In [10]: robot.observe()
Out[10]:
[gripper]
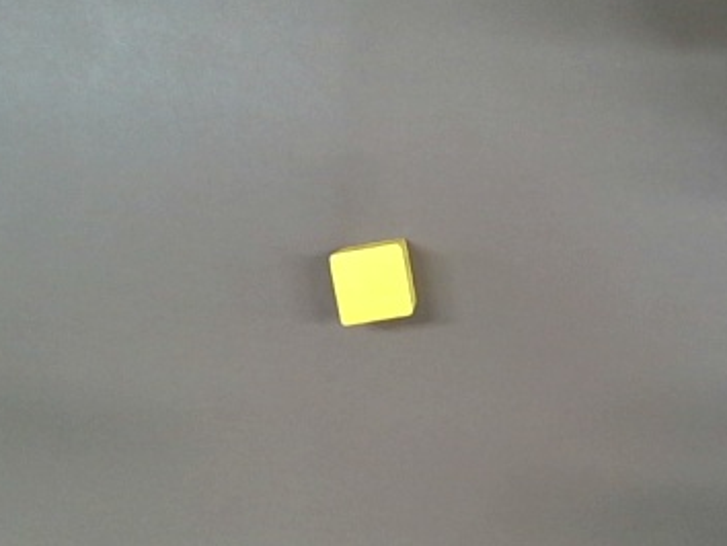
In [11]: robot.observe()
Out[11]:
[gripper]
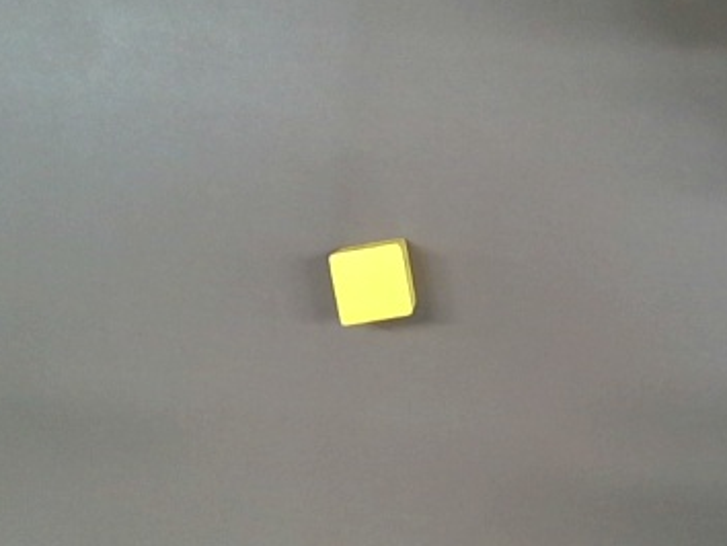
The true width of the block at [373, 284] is two inches.
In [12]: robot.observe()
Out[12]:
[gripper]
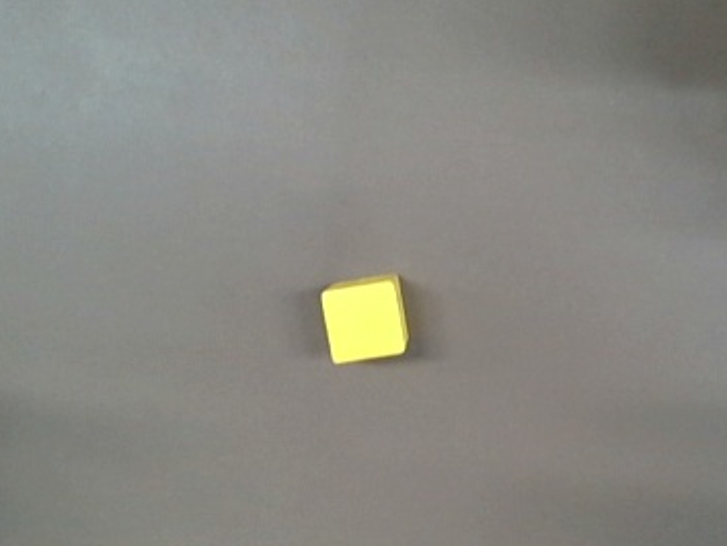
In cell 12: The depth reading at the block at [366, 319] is twenty-one inches.
